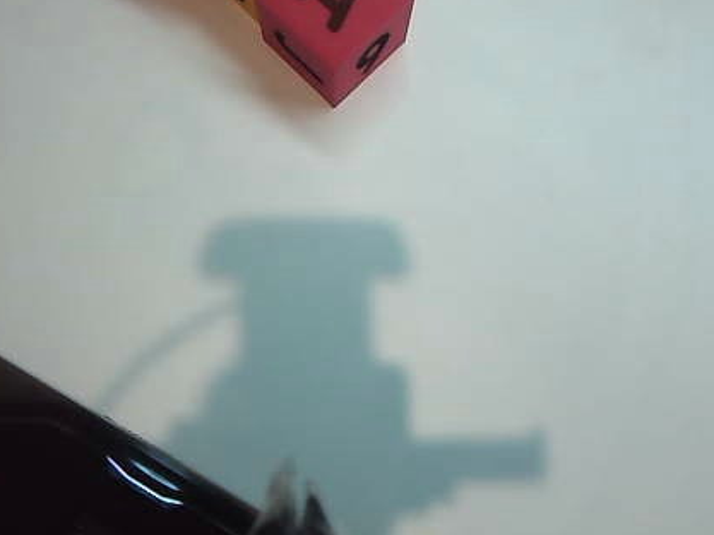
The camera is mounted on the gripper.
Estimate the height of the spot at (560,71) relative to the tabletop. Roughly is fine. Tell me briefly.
It's 0.00 m up.
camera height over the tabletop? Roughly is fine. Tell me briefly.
It's 0.36 m up.
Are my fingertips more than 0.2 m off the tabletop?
Yes.
